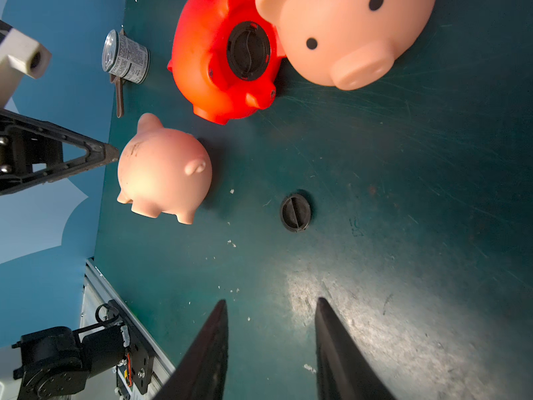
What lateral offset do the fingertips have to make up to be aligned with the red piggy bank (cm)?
left by 3.8 centimeters
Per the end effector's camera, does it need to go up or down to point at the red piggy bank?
up
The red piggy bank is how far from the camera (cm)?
20.1 centimeters
